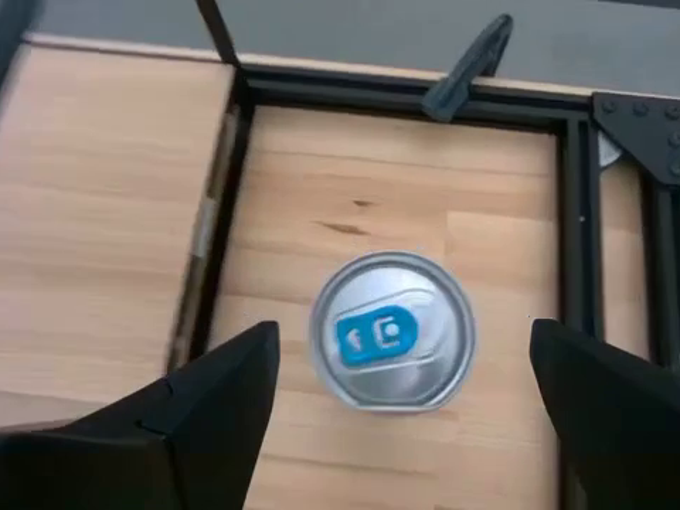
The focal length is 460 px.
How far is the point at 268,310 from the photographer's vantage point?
0.288 metres

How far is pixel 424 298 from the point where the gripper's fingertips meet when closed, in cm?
4.1

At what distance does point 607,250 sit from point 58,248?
32.9 cm

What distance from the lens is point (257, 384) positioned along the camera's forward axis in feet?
0.294

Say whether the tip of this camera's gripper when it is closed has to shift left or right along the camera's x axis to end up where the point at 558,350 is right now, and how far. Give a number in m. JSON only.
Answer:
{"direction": "right", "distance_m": 0.028}

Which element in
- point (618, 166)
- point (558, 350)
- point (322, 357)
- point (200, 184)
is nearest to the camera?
point (558, 350)

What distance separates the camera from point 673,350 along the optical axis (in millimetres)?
252

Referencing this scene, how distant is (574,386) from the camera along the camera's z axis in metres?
0.085

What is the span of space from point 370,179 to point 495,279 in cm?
10.7

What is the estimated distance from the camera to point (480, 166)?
12.47 inches

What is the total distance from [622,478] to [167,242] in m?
0.238

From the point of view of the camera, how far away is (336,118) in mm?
326

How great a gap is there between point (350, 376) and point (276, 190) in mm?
193

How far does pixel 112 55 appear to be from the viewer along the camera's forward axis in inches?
11.61

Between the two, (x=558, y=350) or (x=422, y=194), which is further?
(x=422, y=194)

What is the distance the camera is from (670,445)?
61mm

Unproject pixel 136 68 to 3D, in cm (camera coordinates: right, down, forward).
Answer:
(-12.6, -11.6, 29.1)

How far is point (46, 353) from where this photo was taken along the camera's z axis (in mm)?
242

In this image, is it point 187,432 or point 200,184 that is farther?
point 200,184

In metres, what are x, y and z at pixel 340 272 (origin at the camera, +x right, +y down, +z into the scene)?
(0.000, 0.006, 0.153)

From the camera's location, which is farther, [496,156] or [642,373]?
[496,156]

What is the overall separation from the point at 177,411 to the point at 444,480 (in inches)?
9.34

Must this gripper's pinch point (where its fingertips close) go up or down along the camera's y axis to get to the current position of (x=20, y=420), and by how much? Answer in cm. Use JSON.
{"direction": "down", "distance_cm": 6.2}

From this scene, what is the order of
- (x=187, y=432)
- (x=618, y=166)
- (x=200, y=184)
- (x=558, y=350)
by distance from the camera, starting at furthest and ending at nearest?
(x=618, y=166), (x=200, y=184), (x=558, y=350), (x=187, y=432)

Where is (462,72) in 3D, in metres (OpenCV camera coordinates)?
(0.080, -0.118, 0.292)

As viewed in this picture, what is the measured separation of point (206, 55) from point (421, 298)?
233mm

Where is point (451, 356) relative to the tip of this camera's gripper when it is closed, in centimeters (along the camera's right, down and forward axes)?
(1.8, 1.3, 3.4)
